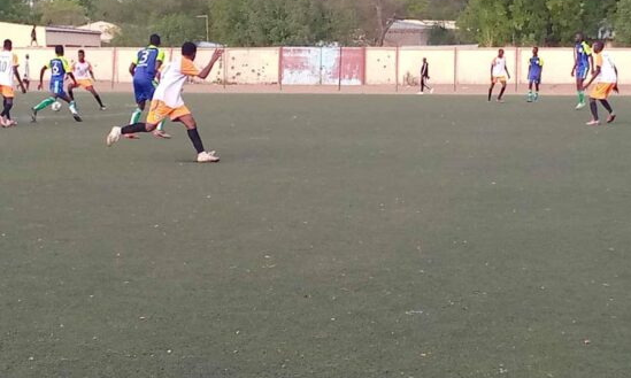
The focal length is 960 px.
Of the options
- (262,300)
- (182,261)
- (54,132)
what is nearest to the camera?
(262,300)

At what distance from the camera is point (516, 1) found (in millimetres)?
55221

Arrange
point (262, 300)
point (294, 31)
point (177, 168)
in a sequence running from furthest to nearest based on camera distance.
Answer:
1. point (294, 31)
2. point (177, 168)
3. point (262, 300)

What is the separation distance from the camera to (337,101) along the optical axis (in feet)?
105

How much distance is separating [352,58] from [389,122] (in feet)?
90.7

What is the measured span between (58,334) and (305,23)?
56.1 metres

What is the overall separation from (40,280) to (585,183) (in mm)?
6834

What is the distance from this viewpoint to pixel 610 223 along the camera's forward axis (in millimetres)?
8508

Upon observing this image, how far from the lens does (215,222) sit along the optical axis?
8.63 meters

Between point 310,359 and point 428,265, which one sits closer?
point 310,359

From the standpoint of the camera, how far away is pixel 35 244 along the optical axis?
7625 mm

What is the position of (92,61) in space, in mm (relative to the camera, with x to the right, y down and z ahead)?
(-11959, -6843, 51440)

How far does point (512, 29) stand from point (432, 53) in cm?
888

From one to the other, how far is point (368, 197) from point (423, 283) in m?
3.74

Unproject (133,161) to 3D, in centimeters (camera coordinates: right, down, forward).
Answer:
(-249, -38, 1317)

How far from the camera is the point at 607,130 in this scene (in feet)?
61.3

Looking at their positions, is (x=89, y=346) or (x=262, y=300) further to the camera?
(x=262, y=300)

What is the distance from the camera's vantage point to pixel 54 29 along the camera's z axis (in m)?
65.8

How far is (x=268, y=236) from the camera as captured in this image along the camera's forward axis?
26.2 ft

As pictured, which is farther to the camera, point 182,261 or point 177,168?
point 177,168

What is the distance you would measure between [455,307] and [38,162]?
28.3 feet

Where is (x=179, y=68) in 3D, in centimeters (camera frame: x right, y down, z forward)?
(-183, -163, 1294)

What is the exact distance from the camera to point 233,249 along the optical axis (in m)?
7.47
